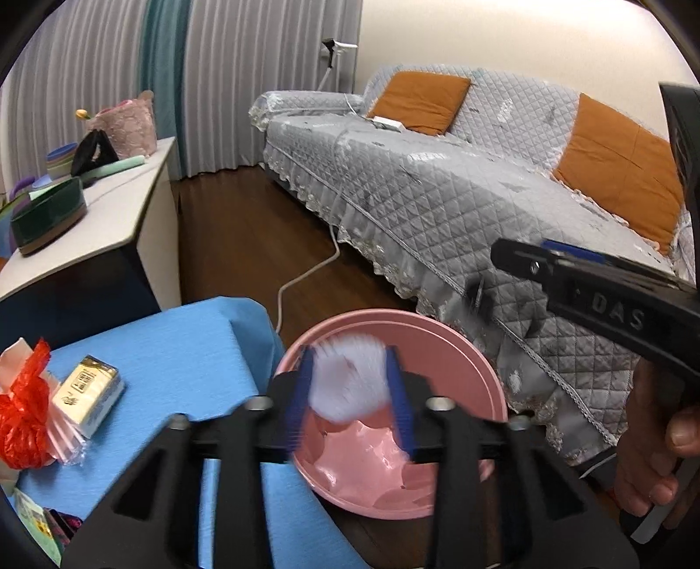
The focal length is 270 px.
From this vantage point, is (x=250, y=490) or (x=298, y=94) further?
(x=298, y=94)

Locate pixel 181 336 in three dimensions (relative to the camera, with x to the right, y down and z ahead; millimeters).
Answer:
(-174, 52, 235)

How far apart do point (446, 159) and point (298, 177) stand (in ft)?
2.334

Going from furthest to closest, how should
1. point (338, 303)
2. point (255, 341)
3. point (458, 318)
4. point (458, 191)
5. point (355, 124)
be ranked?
1. point (355, 124)
2. point (338, 303)
3. point (458, 318)
4. point (458, 191)
5. point (255, 341)

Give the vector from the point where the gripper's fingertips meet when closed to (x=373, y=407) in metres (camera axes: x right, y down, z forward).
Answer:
(0.012, 0.025, -0.008)

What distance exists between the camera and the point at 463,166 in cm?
49.9

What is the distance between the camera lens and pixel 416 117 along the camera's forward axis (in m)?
1.055

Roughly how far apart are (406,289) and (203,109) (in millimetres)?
1887

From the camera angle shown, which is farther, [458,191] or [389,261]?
[389,261]

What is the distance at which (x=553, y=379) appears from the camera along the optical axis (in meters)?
0.367

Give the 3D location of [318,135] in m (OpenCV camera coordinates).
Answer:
(-0.114, -0.535, 0.850)

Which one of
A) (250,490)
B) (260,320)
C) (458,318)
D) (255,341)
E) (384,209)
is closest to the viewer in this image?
(250,490)

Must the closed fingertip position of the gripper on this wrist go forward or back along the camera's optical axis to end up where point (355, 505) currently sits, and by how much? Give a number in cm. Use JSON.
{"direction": "forward", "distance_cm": 2.8}

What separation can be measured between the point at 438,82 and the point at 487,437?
4.692ft

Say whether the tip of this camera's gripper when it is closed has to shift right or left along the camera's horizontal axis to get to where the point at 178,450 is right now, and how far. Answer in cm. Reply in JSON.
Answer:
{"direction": "left", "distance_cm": 4.7}

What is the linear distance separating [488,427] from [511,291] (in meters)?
0.431

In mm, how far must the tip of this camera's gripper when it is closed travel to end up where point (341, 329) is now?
200

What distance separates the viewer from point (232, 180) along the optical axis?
1625 millimetres

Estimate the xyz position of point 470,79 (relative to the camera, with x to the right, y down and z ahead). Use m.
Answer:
(0.576, -0.982, 0.911)

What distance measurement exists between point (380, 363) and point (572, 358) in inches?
16.58

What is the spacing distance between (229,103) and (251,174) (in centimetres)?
60.5

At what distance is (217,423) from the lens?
7.1 centimetres

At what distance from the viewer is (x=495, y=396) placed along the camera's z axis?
25.3 cm

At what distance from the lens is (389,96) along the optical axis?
3.859 feet

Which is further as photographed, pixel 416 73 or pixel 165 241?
pixel 416 73

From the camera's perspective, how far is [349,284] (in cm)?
84.0

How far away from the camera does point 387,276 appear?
0.727 meters
